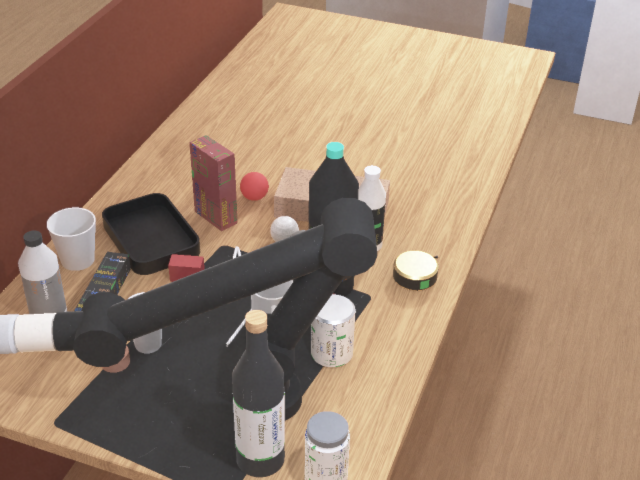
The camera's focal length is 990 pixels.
Operator: Measure the straight-line distance from the can at (415, 270) to the spot at pixel (331, 20).
Robot: approx. 1.13 m
Operator: The spot at pixel (303, 430) is it farther from camera than the ball at (254, 186)? Write 1 for yes and 0 for no.
Robot: 0
Operator: Depth reading at the can at (415, 270)?
Robot: approx. 1.87 m
Operator: From the camera, how far is the spot at pixel (422, 265)?
Robot: approx. 1.88 m
Operator: Could you estimate how far the box at (214, 182) is from the camera?
Robot: approx. 1.94 m
Operator: what is distance of the spot at pixel (331, 20) to the camera
Robot: approx. 2.76 m
Operator: Report the depth value at the spot at pixel (34, 272).
Robot: approx. 1.70 m
Operator: Give me the direct distance from the box at (214, 182) to the ball at (254, 186).
Robot: approx. 0.13 m
